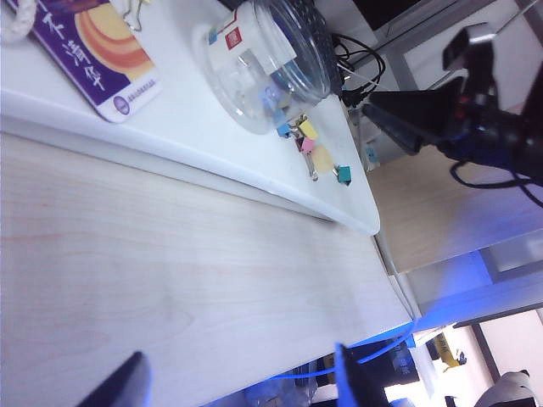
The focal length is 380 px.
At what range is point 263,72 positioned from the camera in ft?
0.961

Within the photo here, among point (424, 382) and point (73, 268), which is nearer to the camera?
point (73, 268)

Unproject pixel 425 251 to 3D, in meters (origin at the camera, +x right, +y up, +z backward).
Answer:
(0.259, -0.082, -0.682)

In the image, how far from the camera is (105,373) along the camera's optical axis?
0.209m

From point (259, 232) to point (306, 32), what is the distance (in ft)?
0.645

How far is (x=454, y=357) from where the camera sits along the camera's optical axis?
157.3 cm

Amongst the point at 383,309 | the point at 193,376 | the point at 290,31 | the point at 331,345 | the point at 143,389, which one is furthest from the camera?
the point at 383,309

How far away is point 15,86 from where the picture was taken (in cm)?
16.5

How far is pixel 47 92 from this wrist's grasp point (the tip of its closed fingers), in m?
0.156

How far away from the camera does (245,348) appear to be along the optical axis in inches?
12.27

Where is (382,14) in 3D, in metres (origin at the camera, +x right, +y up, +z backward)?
(0.177, 0.326, -0.664)

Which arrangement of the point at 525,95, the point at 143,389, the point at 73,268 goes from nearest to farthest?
the point at 143,389
the point at 73,268
the point at 525,95

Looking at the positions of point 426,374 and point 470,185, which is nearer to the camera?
point 470,185

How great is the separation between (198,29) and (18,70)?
7.24 inches

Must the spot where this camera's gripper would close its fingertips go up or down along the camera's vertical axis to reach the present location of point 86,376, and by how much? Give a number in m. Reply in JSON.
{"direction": "down", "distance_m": 0.050}

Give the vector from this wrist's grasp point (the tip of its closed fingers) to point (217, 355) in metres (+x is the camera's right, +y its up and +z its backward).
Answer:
(-0.036, -0.073, -0.189)

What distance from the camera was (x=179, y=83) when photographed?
0.889ft

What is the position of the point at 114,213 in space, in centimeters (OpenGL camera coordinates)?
(-10.8, -0.6, -25.4)

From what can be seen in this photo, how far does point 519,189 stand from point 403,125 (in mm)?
349

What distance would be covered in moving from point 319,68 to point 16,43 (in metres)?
0.249

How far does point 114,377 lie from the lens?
0.086 metres

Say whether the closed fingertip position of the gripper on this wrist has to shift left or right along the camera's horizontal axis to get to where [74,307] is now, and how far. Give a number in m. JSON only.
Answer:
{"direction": "left", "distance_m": 0.100}

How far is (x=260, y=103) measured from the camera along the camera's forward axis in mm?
321

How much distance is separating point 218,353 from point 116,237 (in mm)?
113

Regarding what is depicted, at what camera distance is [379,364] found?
1.388 m

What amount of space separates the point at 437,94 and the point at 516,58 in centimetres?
53.2

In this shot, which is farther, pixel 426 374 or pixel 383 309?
pixel 426 374
